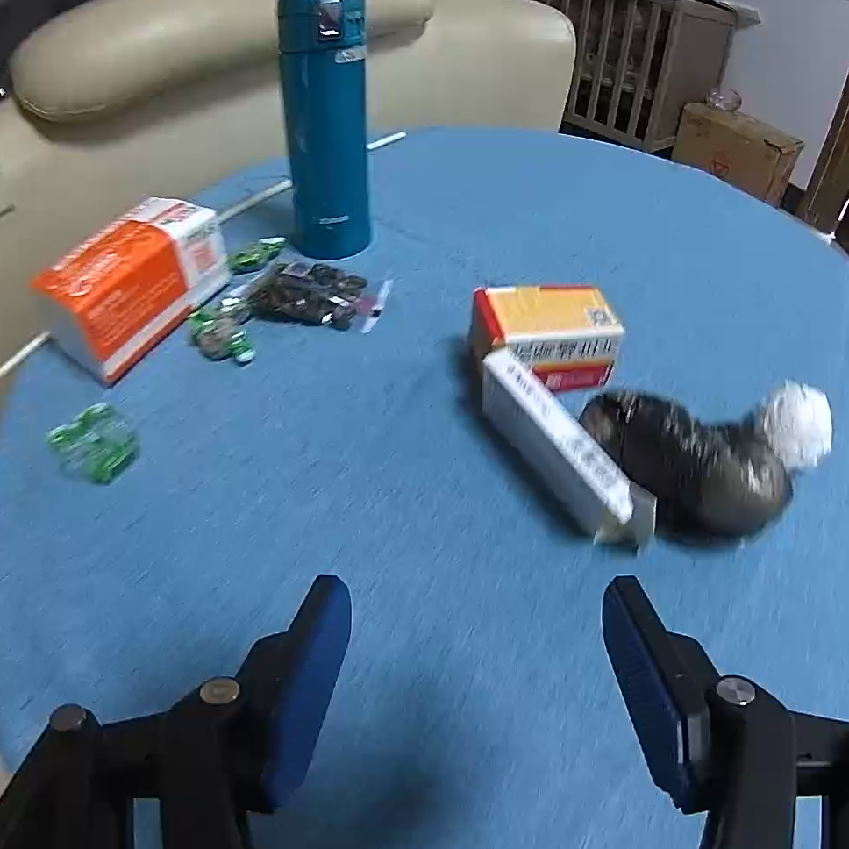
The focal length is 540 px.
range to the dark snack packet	35.0 cm.
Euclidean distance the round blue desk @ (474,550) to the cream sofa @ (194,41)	53.0 cm.
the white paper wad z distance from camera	27.8 cm.
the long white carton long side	12.3 cm.
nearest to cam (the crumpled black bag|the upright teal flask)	The crumpled black bag.
